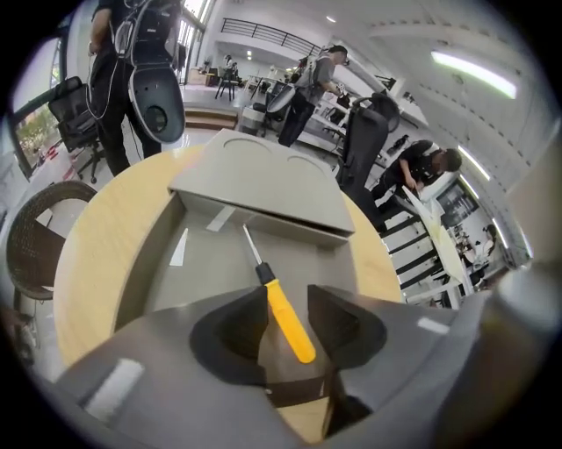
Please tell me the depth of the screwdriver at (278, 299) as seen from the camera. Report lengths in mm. I'd say 118 millimetres.
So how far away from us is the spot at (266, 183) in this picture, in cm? Approximately 16.7 centimetres.
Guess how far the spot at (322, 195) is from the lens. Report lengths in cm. Maybe 19.9 centimetres.
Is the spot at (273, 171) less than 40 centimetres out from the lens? Yes.
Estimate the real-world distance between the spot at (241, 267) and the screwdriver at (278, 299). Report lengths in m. About 0.053 metres, straight-line.
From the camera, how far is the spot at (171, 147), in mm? The depth is 1205 millimetres.
